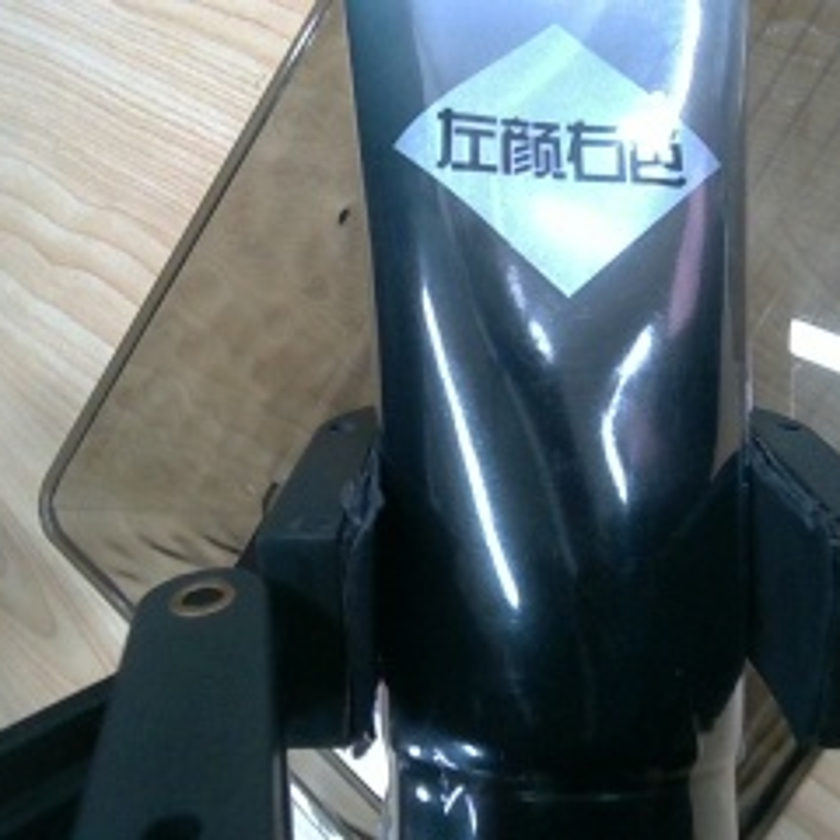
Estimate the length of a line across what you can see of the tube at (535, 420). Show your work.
Real size ≈ 3.8 cm
Endpoints: (383, 420), (743, 420)
Size in the image = 743 − 383 = 360 px
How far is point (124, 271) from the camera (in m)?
0.285
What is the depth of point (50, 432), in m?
0.290
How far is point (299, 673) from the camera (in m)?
0.072
